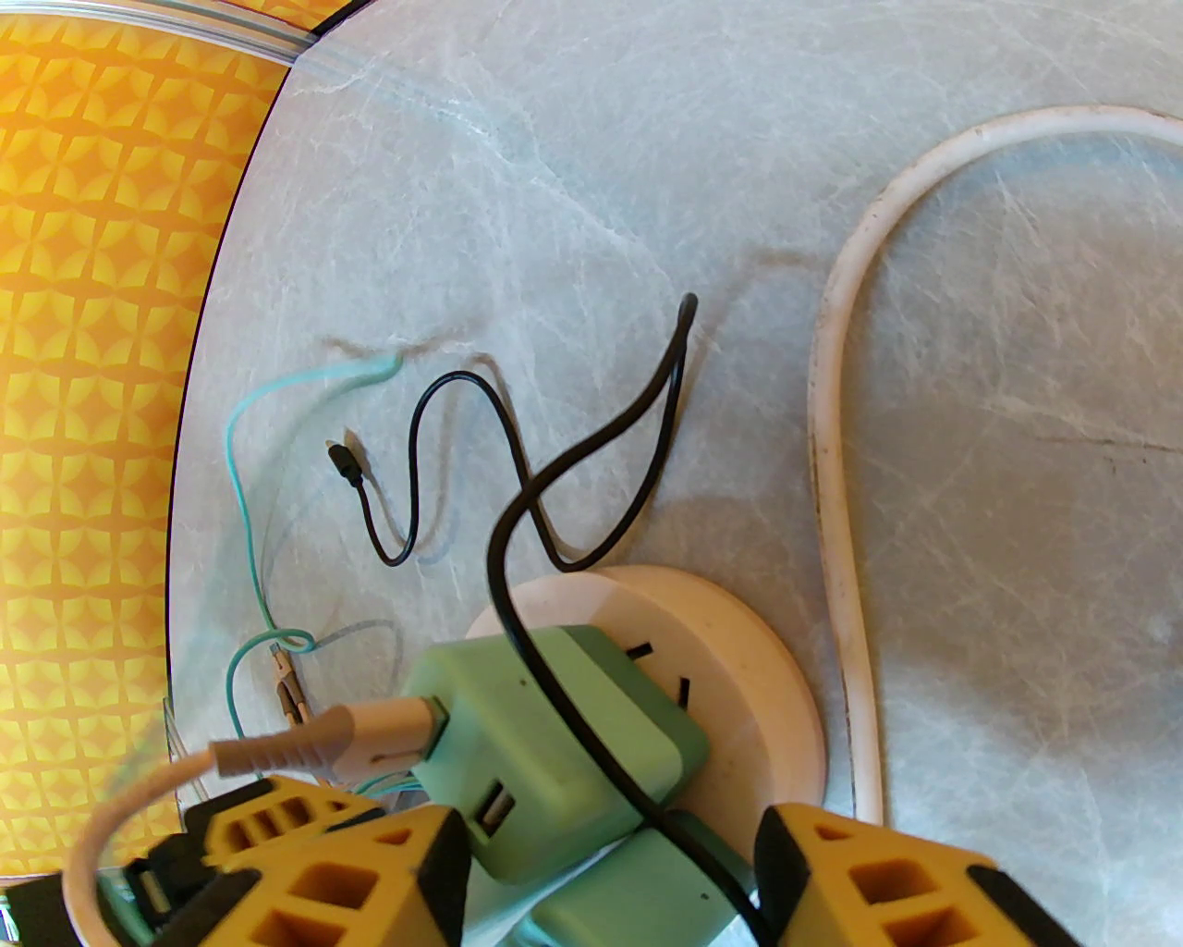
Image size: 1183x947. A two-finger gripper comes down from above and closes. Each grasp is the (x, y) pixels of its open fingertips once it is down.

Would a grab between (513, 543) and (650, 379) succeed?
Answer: Yes

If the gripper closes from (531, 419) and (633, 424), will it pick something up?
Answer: No

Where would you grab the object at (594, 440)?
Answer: [[535, 541], [616, 386]]

